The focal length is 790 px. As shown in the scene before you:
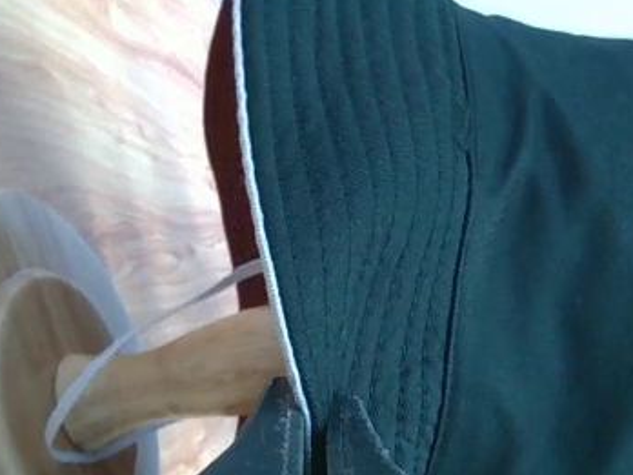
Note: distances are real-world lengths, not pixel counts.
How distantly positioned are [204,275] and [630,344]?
36.3cm

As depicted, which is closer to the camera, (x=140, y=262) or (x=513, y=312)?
(x=513, y=312)

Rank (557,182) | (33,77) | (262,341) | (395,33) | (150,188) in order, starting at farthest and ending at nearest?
(150,188) > (33,77) > (262,341) > (557,182) > (395,33)

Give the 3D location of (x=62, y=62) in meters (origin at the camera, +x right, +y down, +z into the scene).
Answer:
(-0.126, -0.086, 0.400)

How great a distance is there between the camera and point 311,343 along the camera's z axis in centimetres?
14.1

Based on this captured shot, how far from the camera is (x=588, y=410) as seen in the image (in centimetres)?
18.9

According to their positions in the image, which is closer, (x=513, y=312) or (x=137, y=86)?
(x=513, y=312)

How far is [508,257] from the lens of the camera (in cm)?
18.8

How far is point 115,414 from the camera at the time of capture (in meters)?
0.263

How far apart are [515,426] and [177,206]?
1.196 feet

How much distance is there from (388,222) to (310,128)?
26 millimetres

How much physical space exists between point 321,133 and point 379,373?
0.162 feet

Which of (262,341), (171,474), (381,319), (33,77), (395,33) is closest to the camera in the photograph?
(381,319)

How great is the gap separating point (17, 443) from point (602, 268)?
17.6 cm

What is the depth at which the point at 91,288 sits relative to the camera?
304 millimetres

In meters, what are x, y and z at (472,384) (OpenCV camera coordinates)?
(0.035, 0.033, 0.174)

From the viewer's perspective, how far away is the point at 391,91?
0.174 metres

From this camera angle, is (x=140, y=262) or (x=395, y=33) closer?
(x=395, y=33)

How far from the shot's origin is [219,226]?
587 millimetres

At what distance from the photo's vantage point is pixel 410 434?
0.161m

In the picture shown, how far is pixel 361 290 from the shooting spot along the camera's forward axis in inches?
6.17

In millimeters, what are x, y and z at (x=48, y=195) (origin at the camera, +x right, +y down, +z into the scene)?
(-118, -18, 347)

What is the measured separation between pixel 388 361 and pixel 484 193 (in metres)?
0.051
